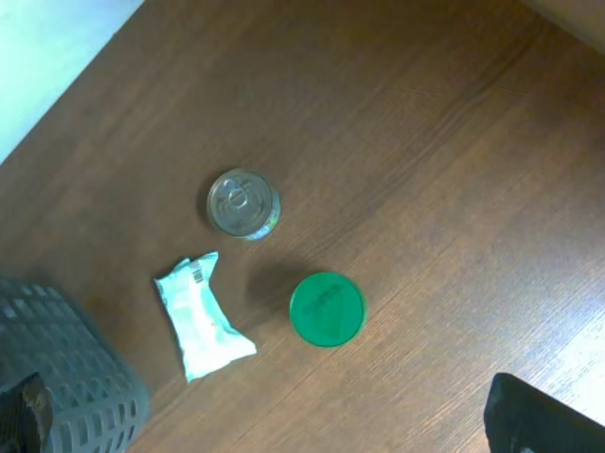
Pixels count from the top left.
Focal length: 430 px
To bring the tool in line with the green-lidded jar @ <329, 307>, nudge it right.
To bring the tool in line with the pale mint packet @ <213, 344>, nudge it left.
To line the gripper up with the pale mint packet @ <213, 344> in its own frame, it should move 6 centimeters to the left and 22 centimeters down.
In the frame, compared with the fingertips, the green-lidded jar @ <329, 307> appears higher.
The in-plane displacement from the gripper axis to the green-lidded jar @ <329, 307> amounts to 5 centimeters to the right and 14 centimeters down.
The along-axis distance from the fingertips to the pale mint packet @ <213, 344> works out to 29 centimeters.
